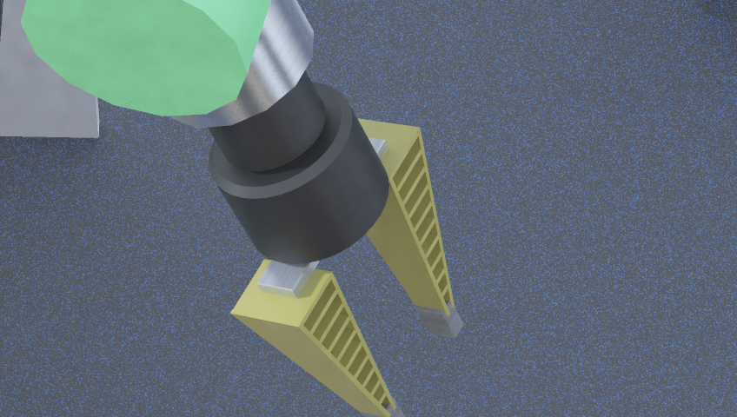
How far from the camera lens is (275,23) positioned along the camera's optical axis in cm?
107.0

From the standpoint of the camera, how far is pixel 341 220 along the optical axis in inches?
44.76

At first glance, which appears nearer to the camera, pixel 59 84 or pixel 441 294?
pixel 441 294

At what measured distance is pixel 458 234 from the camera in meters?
2.545

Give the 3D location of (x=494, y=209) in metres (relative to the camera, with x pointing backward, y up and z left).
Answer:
(-2.561, -0.001, -0.125)

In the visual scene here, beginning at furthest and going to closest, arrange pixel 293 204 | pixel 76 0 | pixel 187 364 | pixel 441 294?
1. pixel 187 364
2. pixel 441 294
3. pixel 293 204
4. pixel 76 0

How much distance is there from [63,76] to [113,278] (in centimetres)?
144.3

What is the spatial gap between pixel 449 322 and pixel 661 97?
1413 millimetres

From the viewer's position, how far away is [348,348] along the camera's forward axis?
119.0 cm

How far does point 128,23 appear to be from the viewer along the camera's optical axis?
3.357ft

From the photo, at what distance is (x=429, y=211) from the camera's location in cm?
122.5

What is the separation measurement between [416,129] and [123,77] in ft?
0.608

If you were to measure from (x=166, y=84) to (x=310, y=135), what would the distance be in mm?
89

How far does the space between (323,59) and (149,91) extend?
1.585 metres

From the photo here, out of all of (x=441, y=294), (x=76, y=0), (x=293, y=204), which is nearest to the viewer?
(x=76, y=0)

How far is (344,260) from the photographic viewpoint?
2.524 metres

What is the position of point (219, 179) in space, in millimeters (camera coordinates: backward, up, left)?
(-1136, 13, 65)

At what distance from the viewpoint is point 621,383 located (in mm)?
2469

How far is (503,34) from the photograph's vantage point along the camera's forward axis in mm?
2669

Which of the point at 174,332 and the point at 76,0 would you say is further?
the point at 174,332

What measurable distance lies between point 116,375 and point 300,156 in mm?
1352

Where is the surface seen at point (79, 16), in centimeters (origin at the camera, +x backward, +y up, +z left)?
(-102.7, 7.6, 11.5)

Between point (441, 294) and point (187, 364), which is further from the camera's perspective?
point (187, 364)
